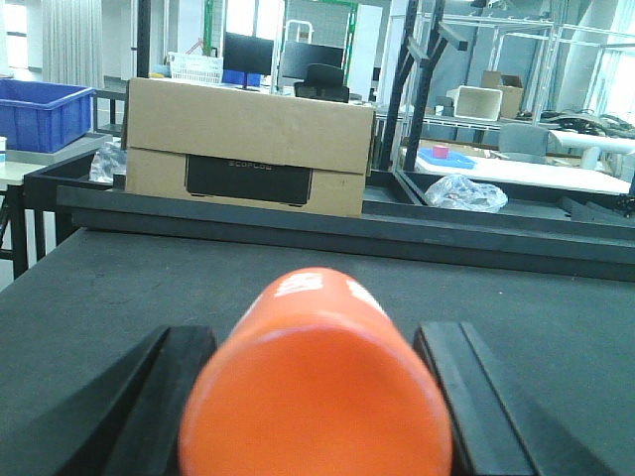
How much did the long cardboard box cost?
Can't tell from the photo.
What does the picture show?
A rounded orange object is close to the camera between dark gripper fingers, over a dark tabletop with a long cardboard box and other items behind it.
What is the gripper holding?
A rounded orange object.
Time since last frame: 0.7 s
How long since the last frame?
0.7 s
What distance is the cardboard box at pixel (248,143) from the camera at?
The depth is 914 mm.
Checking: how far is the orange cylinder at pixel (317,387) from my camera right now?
83 mm.
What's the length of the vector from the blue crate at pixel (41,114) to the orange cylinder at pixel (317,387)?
About 1526 mm apart.
